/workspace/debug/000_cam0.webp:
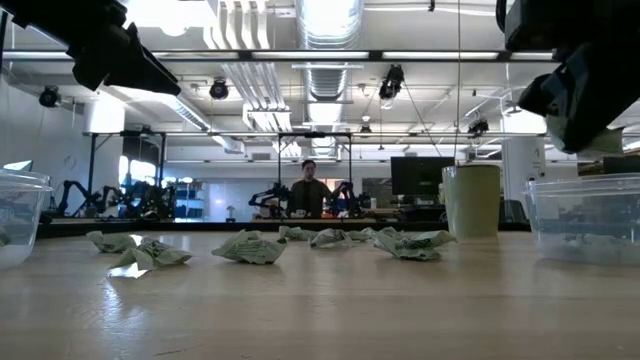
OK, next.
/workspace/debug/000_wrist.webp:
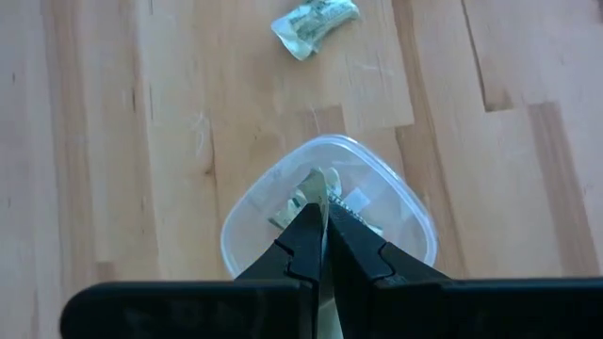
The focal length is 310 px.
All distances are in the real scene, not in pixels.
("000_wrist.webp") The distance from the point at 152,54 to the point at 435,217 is 0.218 metres.
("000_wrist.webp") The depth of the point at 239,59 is 0.208 metres.
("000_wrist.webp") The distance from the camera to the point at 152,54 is 0.214 metres.
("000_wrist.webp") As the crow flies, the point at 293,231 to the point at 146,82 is 0.184 metres.
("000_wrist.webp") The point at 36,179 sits 0.213 metres from the camera.
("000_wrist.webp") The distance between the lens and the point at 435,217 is 0.186 metres.
